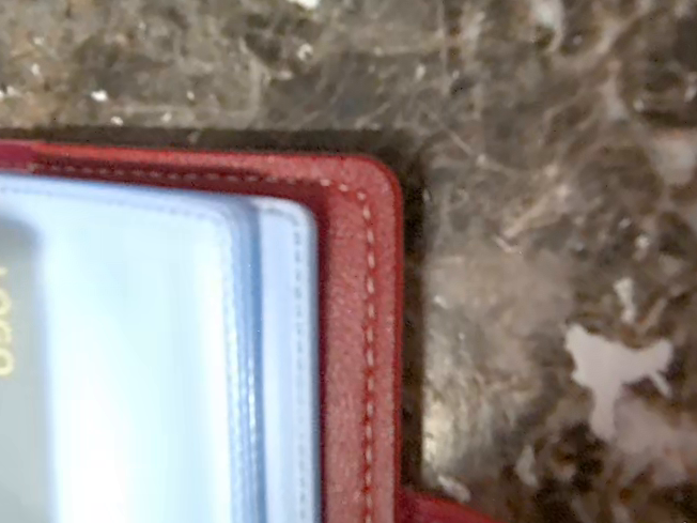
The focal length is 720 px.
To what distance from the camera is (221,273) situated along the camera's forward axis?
8.8 centimetres

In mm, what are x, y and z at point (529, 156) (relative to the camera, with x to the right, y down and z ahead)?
(22, -12, 83)

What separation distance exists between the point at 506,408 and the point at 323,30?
5.0 centimetres

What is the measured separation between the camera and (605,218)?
0.08 m

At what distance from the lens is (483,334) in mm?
90

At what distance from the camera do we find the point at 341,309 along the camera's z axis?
0.09 metres

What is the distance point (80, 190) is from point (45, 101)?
2.3 cm

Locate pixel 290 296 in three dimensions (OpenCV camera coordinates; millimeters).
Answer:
(-7, 4, 88)

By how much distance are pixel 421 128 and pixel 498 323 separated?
0.080 feet

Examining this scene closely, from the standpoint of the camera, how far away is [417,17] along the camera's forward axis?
8.5cm

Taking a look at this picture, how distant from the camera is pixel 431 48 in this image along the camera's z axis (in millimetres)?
85

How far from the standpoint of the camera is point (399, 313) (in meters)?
0.09

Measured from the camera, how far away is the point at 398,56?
8.7 cm

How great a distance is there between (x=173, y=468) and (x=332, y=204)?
39mm

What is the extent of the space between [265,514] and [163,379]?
0.02 meters

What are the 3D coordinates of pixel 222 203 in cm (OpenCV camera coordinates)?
(-1.5, -0.7, 8.8)

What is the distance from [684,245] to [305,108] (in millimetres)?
49

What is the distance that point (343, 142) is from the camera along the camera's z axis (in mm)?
92
